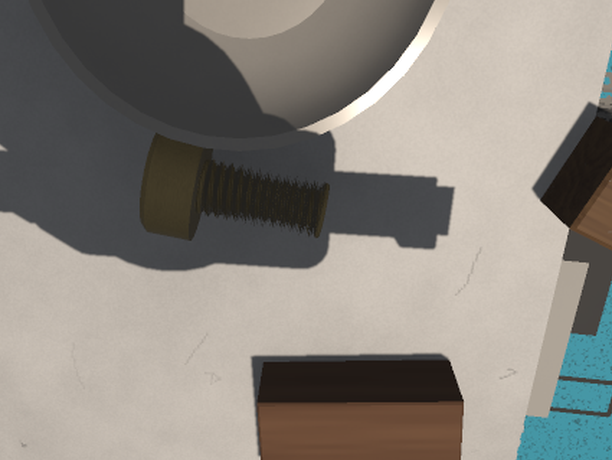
The actual distance between the block at pixel (360, 434) and the point at (104, 410) is close to 89 mm.
As the crow flies, the point at (422, 169) to the bolt at pixel (221, 189) is 59 mm.
From the lens, the bolt at pixel (221, 189) is about 178 mm away.
In the real scene, the point at (408, 160) and the point at (51, 101) are separated by 104 mm, point to point.
The scene depth at the point at (408, 160) is 196 mm.
